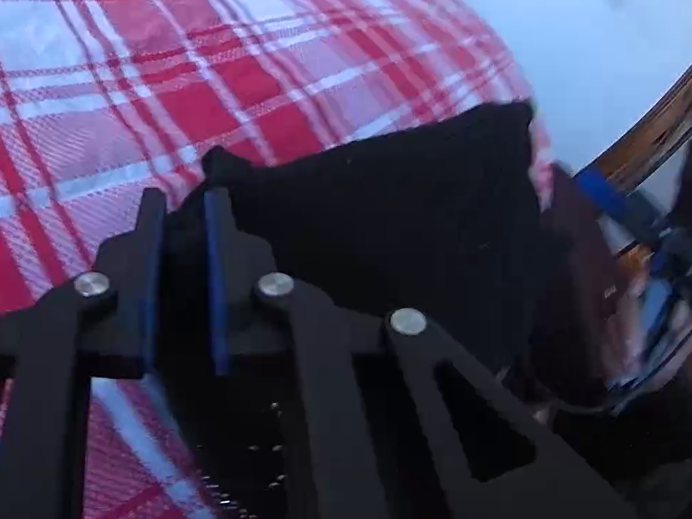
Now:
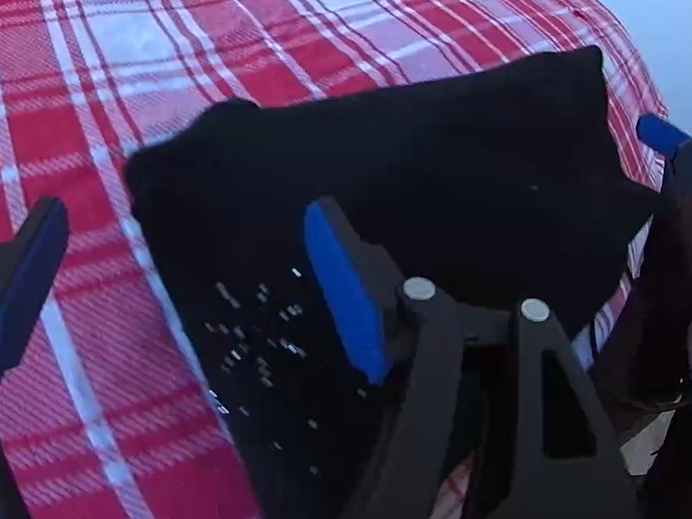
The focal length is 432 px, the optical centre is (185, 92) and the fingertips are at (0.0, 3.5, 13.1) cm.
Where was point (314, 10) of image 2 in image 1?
[238, 19]
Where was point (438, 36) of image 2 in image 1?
[362, 64]
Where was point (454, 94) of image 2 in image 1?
[403, 150]
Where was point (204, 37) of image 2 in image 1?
[118, 42]
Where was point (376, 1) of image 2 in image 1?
[300, 15]
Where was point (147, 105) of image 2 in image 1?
[56, 135]
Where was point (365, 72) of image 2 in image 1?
[294, 102]
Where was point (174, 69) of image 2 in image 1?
[85, 82]
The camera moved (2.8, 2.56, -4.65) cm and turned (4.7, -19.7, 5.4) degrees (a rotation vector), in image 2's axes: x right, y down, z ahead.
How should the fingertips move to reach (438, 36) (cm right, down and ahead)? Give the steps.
Match in image 1: (362, 64)
Lens distortion: too large to triangulate
Estimated depth ≈ 27.0 cm
Right of the camera ≈ 18.2 cm
Down from the camera ≈ -4.0 cm
From the fingertips = (right, down, depth) − fingertips = (18.2, -4.0, 27.0) − (0.0, 3.5, 13.1) = (18.2, -7.5, 13.9) cm
Would closing now pinch that exact spot? no
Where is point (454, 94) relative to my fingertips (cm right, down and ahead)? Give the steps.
Match in image 1: (403, 150)
Lens distortion: large, but it has little effect on this depth
Without the rotation = (403, 150) rotated by (-4.7, 19.7, -5.4) degrees = (655, 174)
Shift in x = 655 − 454 = 201 px
Pixels from centre = 655 − 185 = 470 px
Depth = (focal length × move right − pixels from centre × move ahead) ÷ shift = (432 × 2.8 − 470 × (-4.65)) ÷ 201 = (1209.6 − (-2185.5)) ÷ 201 = 3395.1 ÷ 201 = 16.9 cm
Right of the camera ≈ 12.3 cm
Down from the camera ≈ 0.1 cm
From the fingertips = (right, down, depth) − fingertips = (12.3, 0.1, 16.9) − (0.0, 3.5, 13.1) = (12.3, -3.4, 3.8) cm
Would closing now pinch that exact spot? no
